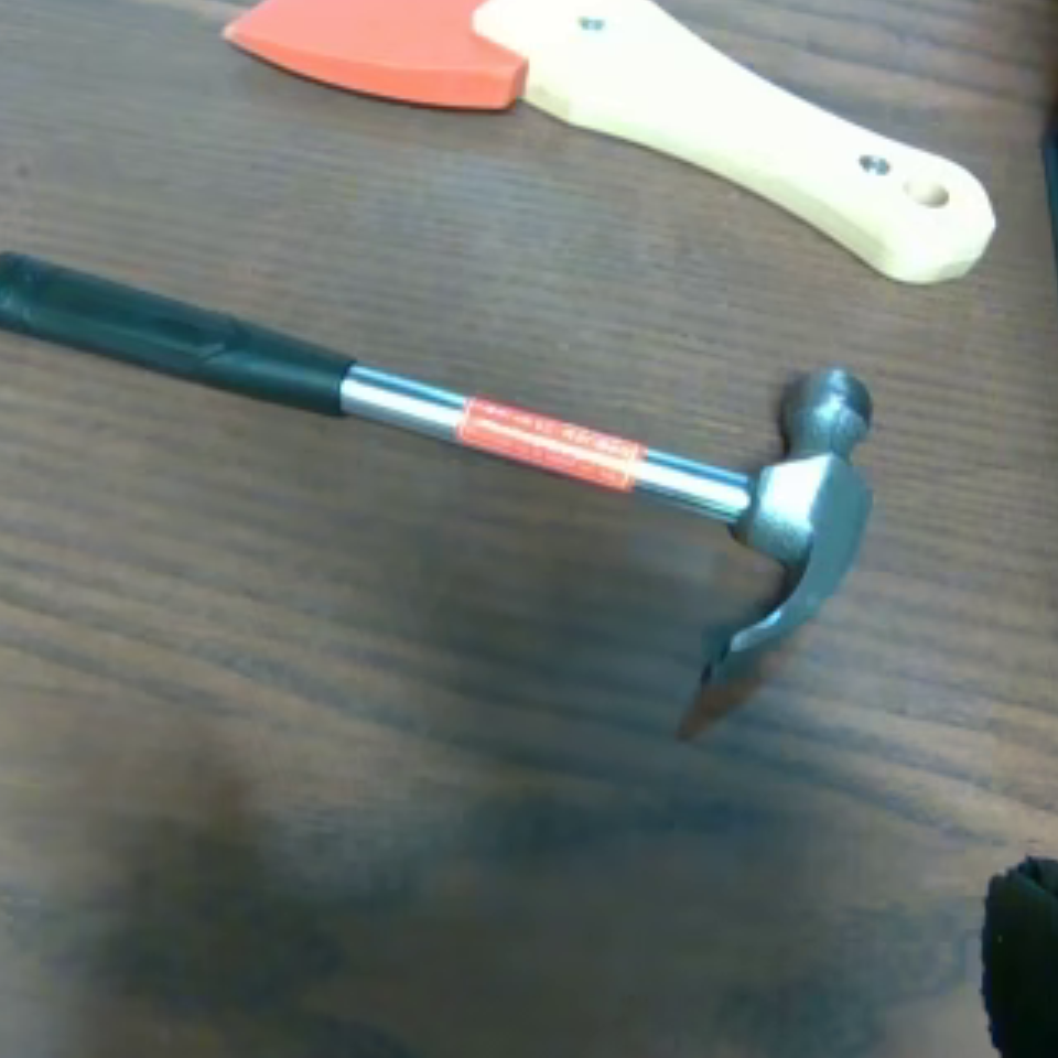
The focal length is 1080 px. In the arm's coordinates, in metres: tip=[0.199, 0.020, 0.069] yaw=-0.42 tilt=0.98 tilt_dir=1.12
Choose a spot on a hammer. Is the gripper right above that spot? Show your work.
Hammer: pixel (788, 510)
Going straight down, the gripper lands at: (443, 1012)
Offset right in the image ~ 0.061 m
Offset up in the image ~ 0.082 m
Image right, in the arm's axes = (cos(yaw), sin(yaw)) = (cos(-0.42), sin(-0.42)) = (0.913, -0.408)
Image up, in the arm's axes = (-sin(yaw), cos(yaw)) = (0.408, 0.913)
Move = offset right * image right + offset up * image up = 0.061 * (0.913, -0.408) + 0.082 * (0.408, 0.913) = (0.089, 0.050) m
New position = tip + move = (0.199, 0.020) + (0.089, 0.050) = (0.288, 0.070) m
Distance to move = sqrt(0.089**2 + 0.050**2) = 0.102 m
Lined up (within 0.02 m)? 0.102 >= 0.02, so no
